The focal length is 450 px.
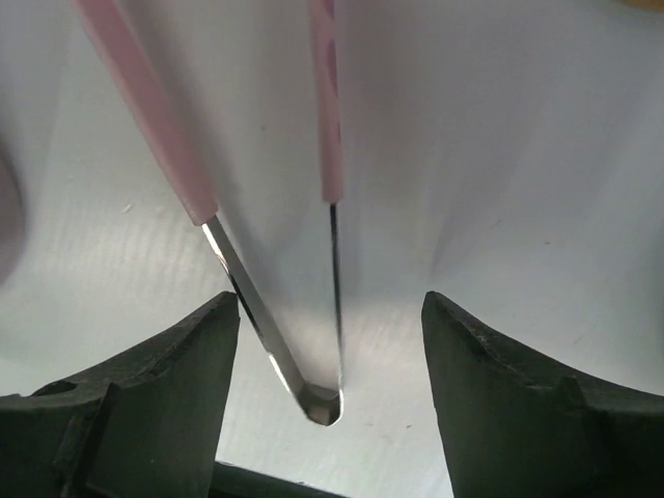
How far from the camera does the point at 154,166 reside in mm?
148

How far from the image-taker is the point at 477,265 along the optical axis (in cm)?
15.7

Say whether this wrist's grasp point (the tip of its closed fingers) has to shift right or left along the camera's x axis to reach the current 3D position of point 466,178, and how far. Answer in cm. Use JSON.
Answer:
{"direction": "right", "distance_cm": 4.5}

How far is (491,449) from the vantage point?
87 mm

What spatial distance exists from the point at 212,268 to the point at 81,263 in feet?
0.153

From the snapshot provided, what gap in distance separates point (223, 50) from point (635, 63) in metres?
0.126

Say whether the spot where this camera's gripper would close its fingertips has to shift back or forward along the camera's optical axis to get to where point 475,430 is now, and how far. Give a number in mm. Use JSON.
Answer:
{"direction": "back", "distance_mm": 53}

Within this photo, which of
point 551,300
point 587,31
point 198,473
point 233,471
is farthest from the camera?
point 233,471

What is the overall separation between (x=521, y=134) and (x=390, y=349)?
88mm

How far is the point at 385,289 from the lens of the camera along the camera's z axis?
16.1 cm

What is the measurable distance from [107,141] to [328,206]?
75 mm

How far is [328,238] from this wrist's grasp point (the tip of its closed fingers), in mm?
21

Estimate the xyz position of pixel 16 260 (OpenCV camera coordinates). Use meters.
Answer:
(-0.111, 0.004, 0.156)

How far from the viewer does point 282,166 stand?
14.7 cm

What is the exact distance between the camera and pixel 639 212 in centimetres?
15.0

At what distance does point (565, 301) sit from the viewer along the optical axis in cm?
16.1

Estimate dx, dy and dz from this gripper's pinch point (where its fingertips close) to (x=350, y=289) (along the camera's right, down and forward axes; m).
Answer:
(0.007, -0.002, 0.011)

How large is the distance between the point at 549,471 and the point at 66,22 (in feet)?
0.544

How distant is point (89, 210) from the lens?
0.501 ft

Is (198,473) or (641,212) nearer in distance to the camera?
(198,473)

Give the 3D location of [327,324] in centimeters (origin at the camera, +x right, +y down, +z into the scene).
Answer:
(-0.2, 2.8, 16.5)

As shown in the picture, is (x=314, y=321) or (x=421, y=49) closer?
(x=421, y=49)

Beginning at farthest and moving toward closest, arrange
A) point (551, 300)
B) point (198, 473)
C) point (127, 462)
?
point (551, 300) > point (198, 473) > point (127, 462)

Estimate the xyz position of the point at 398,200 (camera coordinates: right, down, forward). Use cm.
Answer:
(2.2, -1.6, 15.0)

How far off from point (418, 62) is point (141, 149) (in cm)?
9.2

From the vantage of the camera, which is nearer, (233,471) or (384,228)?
(384,228)

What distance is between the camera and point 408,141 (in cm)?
14.4
